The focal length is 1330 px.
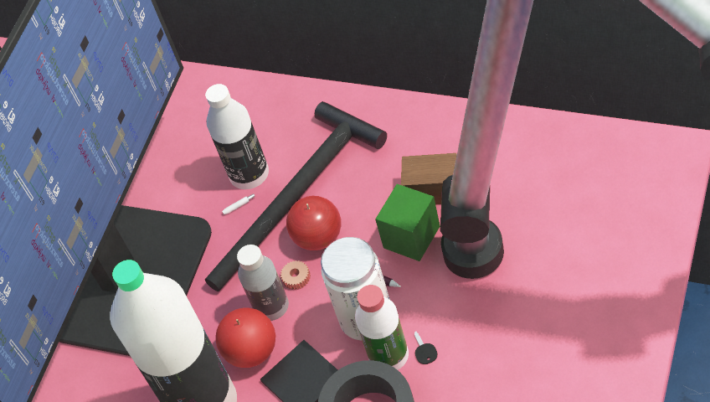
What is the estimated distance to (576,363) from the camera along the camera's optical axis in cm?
160.6

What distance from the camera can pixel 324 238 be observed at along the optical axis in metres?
1.725

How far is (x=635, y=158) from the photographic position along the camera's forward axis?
1763 mm

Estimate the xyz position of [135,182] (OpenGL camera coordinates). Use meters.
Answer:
(-0.313, 0.026, -1.888)

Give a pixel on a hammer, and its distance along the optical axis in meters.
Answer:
(300, 183), 1.807 meters

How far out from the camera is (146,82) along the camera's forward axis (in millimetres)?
1739

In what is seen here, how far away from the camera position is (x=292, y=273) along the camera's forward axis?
1.748 m

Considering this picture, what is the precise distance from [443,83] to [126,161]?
634 millimetres

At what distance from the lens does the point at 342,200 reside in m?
1.807

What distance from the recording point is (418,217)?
168.4 cm

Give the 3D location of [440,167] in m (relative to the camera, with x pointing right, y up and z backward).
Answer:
(0.113, 0.045, -1.750)

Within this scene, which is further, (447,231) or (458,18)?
(458,18)

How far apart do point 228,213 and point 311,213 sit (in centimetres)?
15.6

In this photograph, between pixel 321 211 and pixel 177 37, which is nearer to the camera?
pixel 321 211

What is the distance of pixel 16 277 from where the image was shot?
1.503 meters

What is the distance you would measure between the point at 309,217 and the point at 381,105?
254 millimetres

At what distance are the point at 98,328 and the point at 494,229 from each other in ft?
1.754

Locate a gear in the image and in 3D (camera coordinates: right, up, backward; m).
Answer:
(295, 280), at (-0.077, -0.103, -1.731)

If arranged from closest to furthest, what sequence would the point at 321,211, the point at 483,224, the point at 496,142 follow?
the point at 496,142 → the point at 483,224 → the point at 321,211
